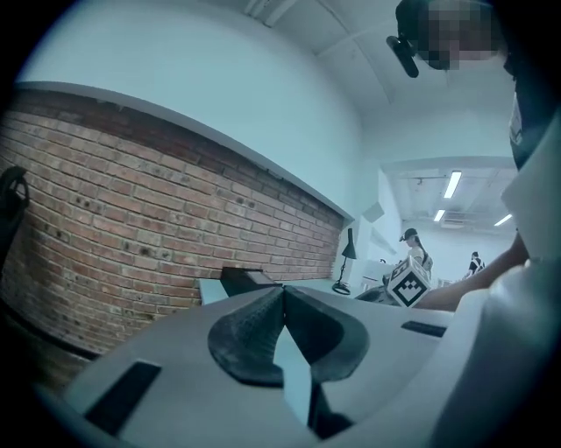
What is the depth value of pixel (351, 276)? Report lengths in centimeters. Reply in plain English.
From the lens, pixel (351, 276) is about 121.1 centimeters away.
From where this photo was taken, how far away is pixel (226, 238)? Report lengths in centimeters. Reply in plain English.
The camera sees pixel (226, 238) at a depth of 66.5 centimeters.
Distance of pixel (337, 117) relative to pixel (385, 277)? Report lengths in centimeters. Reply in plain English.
The vector from pixel (385, 277) to pixel (337, 117) has a length of 144.3 centimeters.
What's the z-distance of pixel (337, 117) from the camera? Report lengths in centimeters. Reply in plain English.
The depth of pixel (337, 117) is 104.2 centimeters.
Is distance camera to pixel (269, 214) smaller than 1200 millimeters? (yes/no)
yes
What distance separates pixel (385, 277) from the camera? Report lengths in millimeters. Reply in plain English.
Along the camera's viewing axis, pixel (385, 277) is 252 millimeters out.
